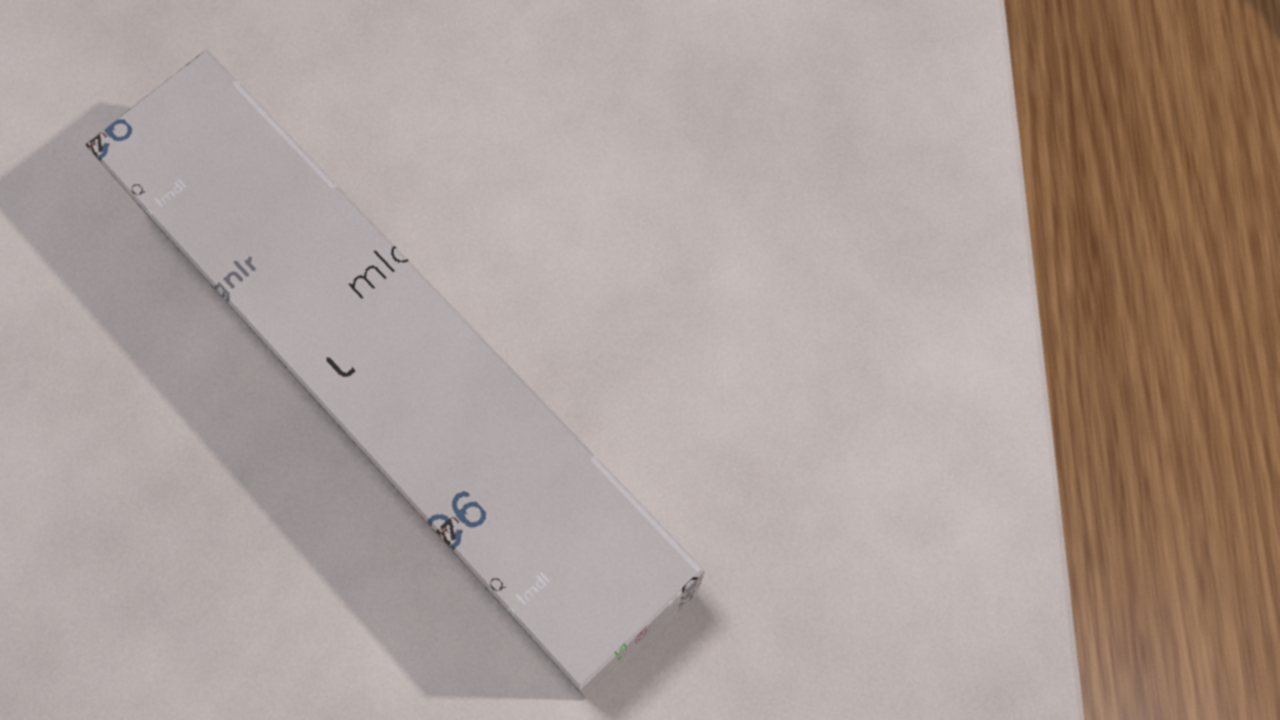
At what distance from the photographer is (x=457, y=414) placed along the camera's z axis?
0.33 m

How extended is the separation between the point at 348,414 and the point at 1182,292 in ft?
3.84

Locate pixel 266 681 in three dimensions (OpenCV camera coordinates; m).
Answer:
(-0.096, 0.083, 0.360)

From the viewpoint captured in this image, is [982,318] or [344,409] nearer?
[344,409]

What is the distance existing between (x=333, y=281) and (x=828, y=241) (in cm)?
13.9

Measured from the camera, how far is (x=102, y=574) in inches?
14.50

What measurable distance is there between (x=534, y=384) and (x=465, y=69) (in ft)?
0.32

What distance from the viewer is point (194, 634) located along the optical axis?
1.194ft

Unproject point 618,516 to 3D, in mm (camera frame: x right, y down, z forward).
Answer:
(-5, 37, 327)

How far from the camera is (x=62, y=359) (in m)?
0.39

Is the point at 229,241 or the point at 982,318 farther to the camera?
the point at 982,318

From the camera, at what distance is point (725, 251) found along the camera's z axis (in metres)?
0.39

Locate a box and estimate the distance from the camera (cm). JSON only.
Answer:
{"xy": [401, 373], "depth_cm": 33.7}

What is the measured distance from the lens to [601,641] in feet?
1.05

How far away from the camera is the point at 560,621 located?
320mm

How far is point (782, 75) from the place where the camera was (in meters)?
0.41

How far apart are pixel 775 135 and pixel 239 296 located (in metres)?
0.16

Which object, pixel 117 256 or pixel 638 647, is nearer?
pixel 638 647
